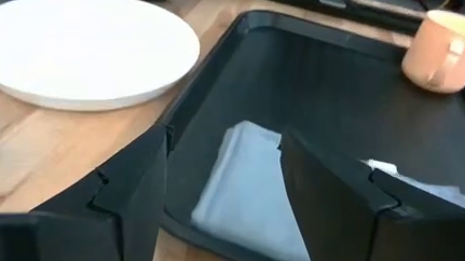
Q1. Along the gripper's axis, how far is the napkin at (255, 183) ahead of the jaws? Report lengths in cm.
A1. 15.6 cm.

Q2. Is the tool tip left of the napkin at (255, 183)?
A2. Yes.

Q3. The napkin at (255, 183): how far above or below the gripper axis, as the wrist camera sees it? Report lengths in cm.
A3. Down 12.9 cm.

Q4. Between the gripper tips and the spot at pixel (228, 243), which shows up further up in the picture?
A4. The gripper tips.

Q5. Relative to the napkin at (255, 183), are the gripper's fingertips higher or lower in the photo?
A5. Higher.

